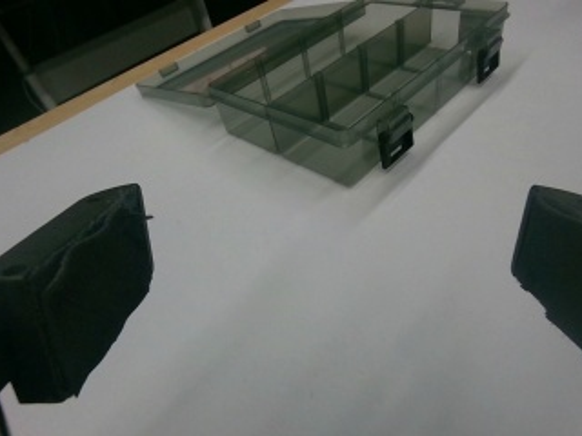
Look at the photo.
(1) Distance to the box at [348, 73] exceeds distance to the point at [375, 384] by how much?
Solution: Approximately 13.6 cm
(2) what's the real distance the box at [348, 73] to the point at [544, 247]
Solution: Approximately 23.8 cm
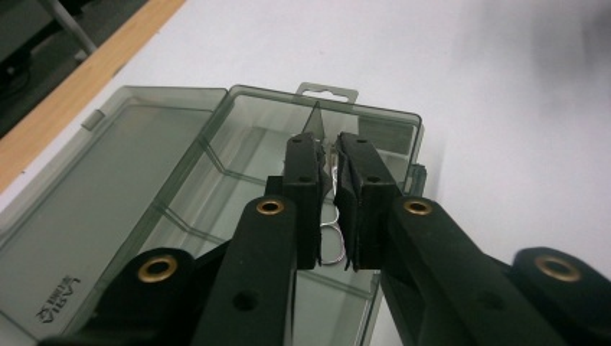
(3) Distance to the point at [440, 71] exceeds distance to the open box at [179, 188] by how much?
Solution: Approximately 5.6 cm
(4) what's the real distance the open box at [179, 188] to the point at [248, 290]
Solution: Approximately 16.2 cm
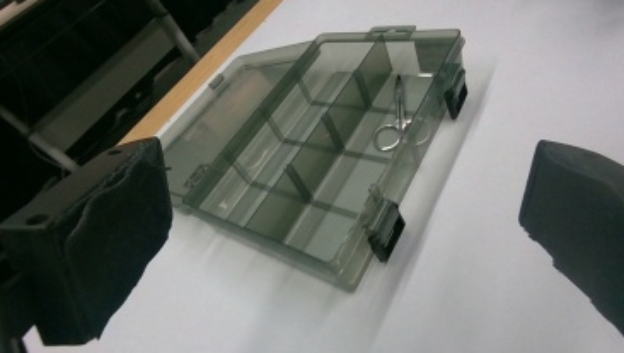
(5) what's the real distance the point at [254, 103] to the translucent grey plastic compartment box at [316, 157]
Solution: Approximately 13.4 cm
